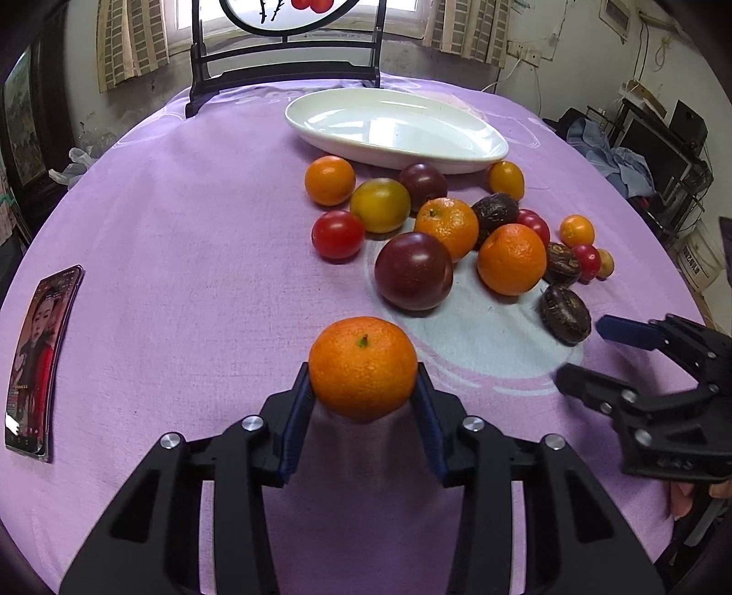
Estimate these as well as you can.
A grasp on the small orange mandarin at (363, 367) requires a jaw opening of about 1.7 inches.
Between the dark wooden stand at (285, 73) and the small orange mandarin at (363, 367), the nearer to the camera turns out to be the small orange mandarin.
Between the round table at (183, 206) and the small orange mandarin at (363, 367), the distance is 8.0 inches.
